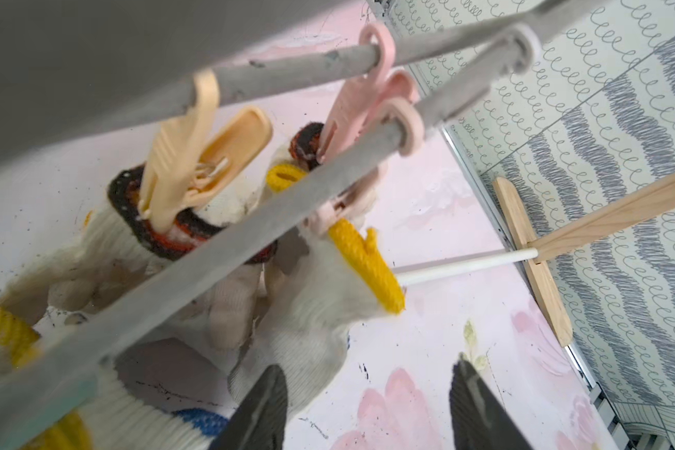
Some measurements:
Q: If I'm the end effector, what's the offset to the yellow cuff at x=368, y=261 from my fingertips? In cm, please.
A: Left: 0.0 cm, up: 0.3 cm and forward: 4.5 cm
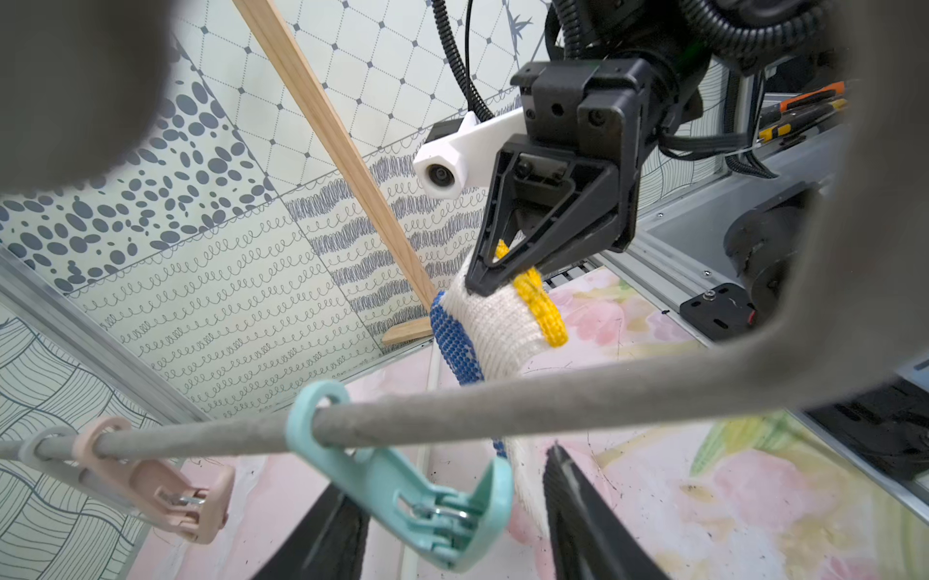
Q: If I'm the end effector, what's the offset to the glove at x=503, y=322 from my fingertips? In cm, please.
A: Right: 1.9 cm, up: 1.2 cm and forward: 5.3 cm
